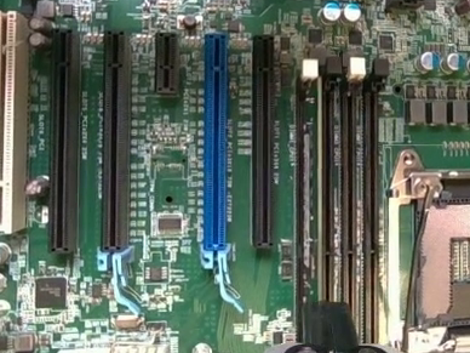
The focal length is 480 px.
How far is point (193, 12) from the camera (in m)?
0.209
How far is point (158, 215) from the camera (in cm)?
20.3
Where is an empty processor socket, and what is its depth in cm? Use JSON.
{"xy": [465, 257], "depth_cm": 22.1}
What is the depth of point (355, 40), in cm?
21.8
